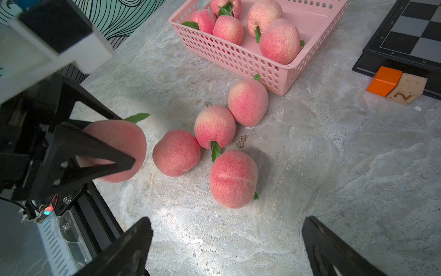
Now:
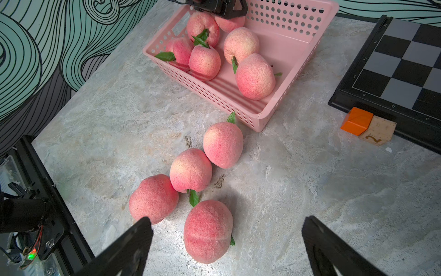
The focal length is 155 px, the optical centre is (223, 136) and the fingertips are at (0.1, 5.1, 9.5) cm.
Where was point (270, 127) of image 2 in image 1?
[293, 92]
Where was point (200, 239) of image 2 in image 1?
[229, 179]
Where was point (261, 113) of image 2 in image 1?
[290, 64]
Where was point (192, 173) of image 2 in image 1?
[219, 122]
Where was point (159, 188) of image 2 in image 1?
[184, 138]
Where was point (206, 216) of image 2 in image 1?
[235, 158]
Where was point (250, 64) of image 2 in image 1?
[277, 25]
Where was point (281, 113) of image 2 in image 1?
[304, 79]
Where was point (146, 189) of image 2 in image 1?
[172, 137]
